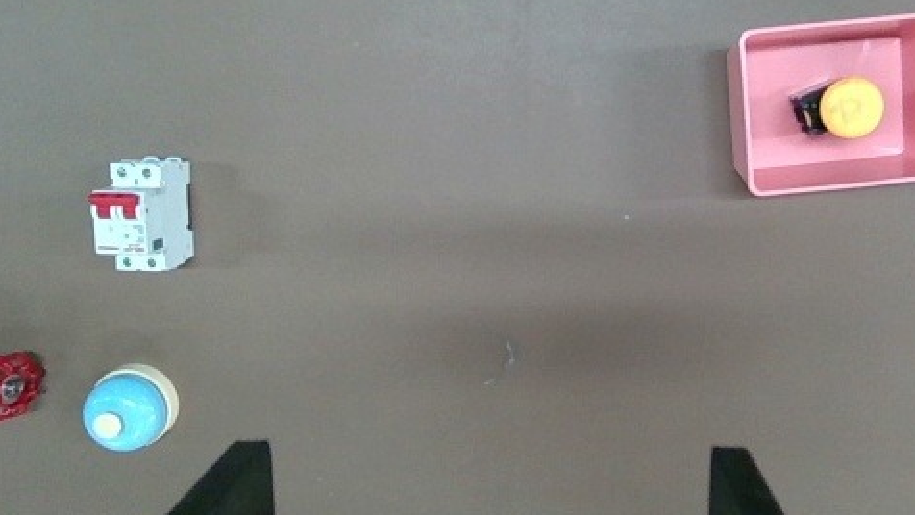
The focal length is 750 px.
the yellow cap seen at column 852, row 104 vertical offset from gripper line, tool frame: Up by 8.1 cm.
jaw tips to the yellow cap seen at column 852, row 104 forward along the approach axis: 31.5 cm.
the yellow cap seen at column 852, row 104 lateral offset from jaws: Right by 20.7 cm.
